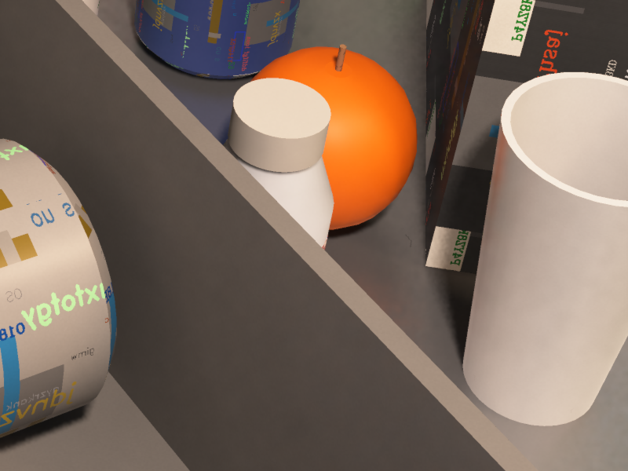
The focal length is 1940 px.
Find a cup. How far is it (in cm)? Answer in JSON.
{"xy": [553, 251], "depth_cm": 60.7}
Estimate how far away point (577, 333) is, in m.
0.630
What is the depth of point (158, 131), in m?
0.572
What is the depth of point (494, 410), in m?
0.667
